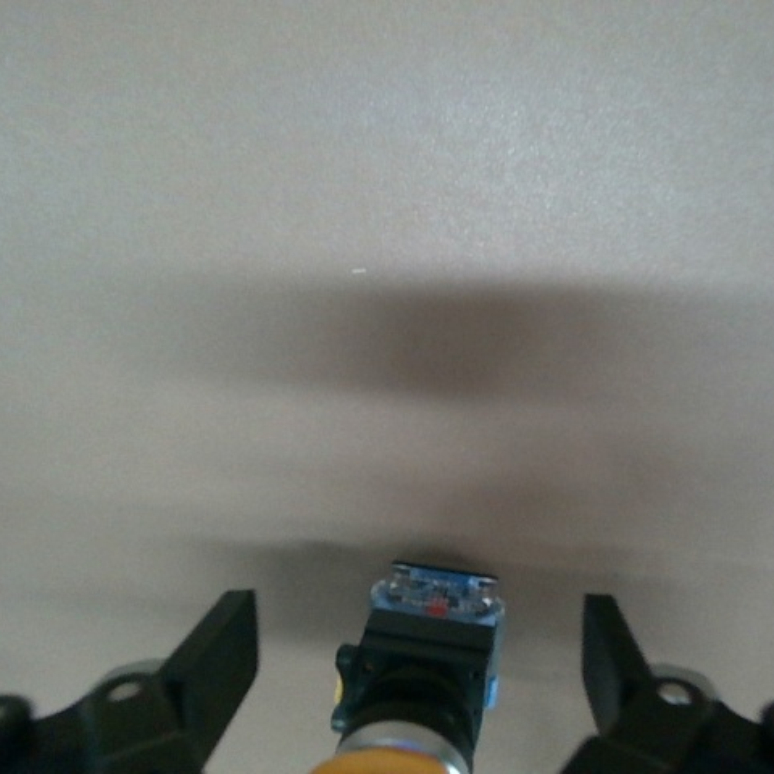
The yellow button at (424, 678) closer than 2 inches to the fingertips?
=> yes
